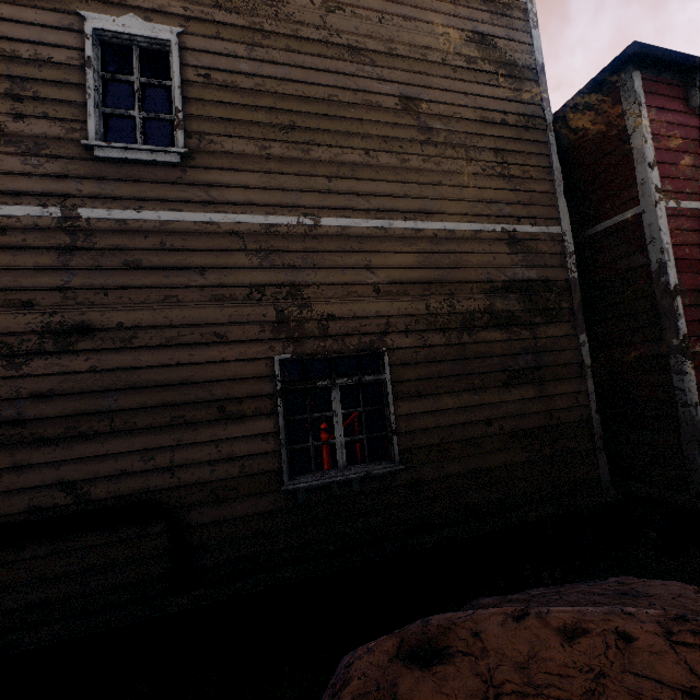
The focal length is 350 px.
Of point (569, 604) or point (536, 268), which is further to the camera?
point (536, 268)

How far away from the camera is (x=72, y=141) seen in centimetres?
376

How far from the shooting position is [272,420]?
4.01 m

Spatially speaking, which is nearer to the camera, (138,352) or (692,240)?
(138,352)

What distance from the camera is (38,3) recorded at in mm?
3805

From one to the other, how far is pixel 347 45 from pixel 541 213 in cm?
373

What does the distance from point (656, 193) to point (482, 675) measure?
6.12 meters

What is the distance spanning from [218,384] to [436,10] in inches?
251

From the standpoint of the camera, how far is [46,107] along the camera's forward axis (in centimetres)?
372

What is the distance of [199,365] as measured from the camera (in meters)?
3.87

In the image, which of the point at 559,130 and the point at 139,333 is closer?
the point at 139,333

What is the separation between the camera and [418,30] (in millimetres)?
5203

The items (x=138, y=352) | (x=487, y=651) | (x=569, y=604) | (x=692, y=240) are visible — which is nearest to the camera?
(x=487, y=651)

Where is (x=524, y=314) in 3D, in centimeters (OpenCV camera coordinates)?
(257, -52, 516)

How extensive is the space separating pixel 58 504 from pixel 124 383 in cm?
126

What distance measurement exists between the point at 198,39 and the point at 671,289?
6.85 metres

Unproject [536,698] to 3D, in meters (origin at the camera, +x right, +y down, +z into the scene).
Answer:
(0.72, 1.35, 1.36)

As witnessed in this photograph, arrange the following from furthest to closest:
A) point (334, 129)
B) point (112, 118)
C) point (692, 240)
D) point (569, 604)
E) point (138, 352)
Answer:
point (112, 118)
point (692, 240)
point (334, 129)
point (138, 352)
point (569, 604)

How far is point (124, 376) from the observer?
144 inches

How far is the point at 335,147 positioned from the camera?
4613 mm

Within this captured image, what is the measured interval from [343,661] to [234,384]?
9.01ft

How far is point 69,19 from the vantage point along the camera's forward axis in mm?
3883

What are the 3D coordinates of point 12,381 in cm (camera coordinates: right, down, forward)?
(-327, 30, 339)
